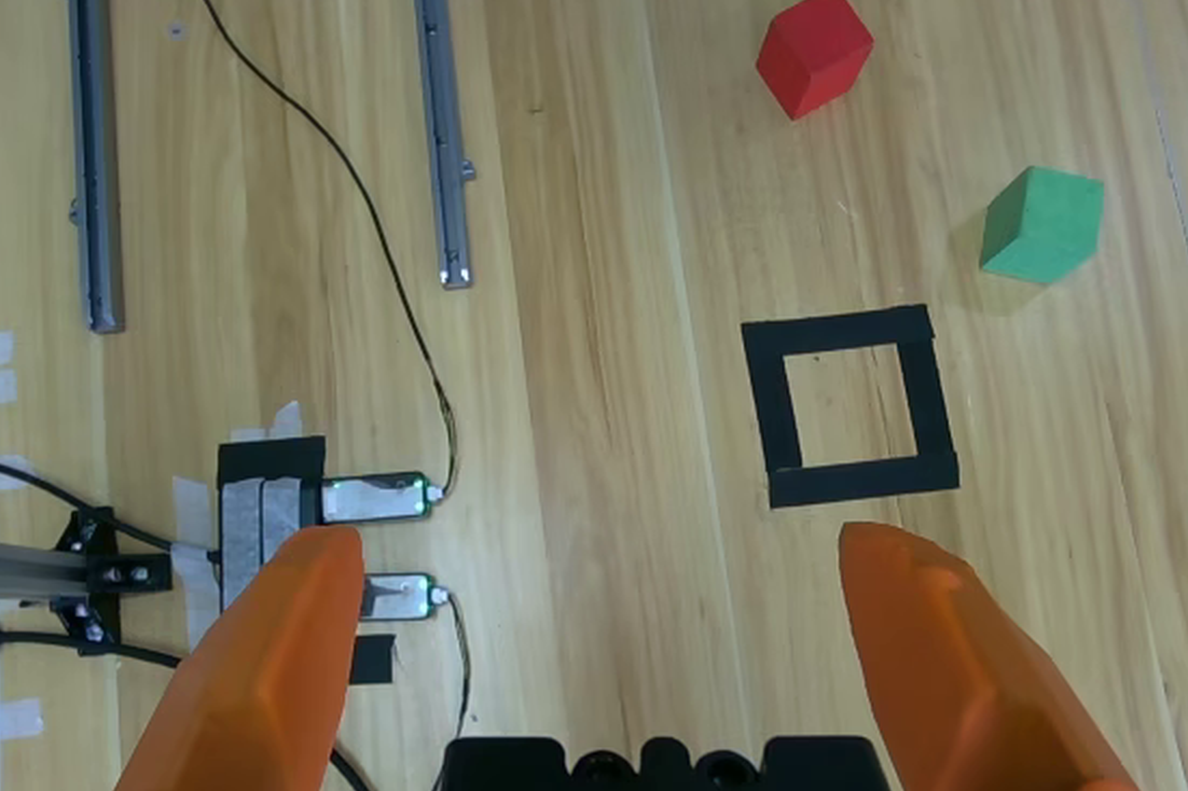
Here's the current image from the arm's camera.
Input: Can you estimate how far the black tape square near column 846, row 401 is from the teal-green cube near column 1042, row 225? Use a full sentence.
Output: The teal-green cube near column 1042, row 225 and the black tape square near column 846, row 401 sit about 12.8cm from each other.
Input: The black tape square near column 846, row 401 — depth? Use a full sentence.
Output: The camera's distance to the black tape square near column 846, row 401 comes out to 45.1cm.
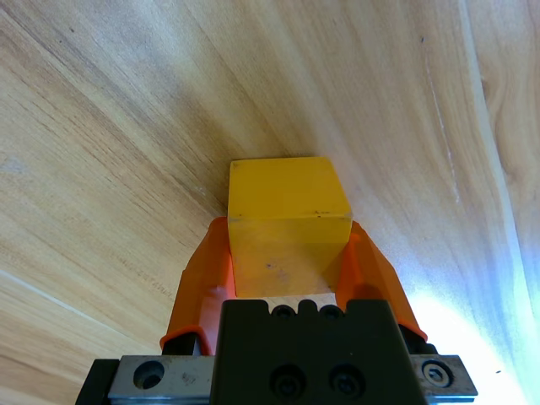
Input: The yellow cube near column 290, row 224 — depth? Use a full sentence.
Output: The camera's distance to the yellow cube near column 290, row 224 comes out to 11.0cm.
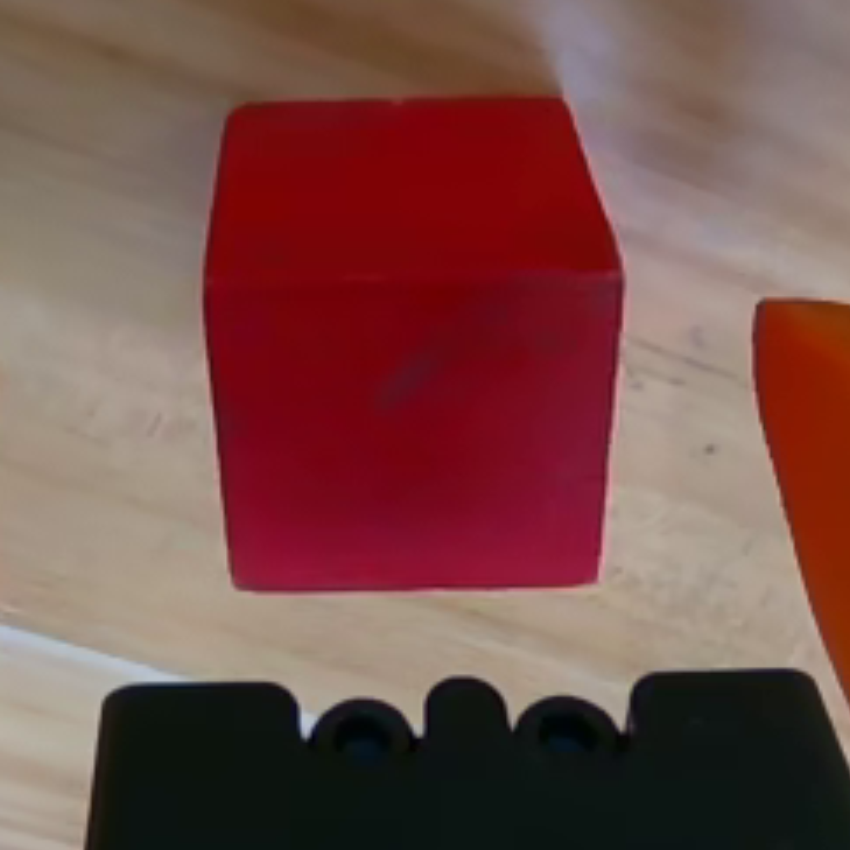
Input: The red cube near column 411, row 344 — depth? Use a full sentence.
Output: The camera's distance to the red cube near column 411, row 344 comes out to 13.1cm.
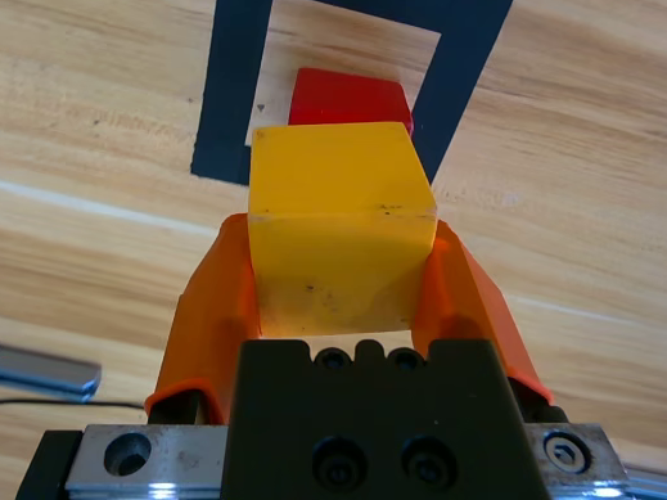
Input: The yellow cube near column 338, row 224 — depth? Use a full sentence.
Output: The camera's distance to the yellow cube near column 338, row 224 comes out to 11.2cm.
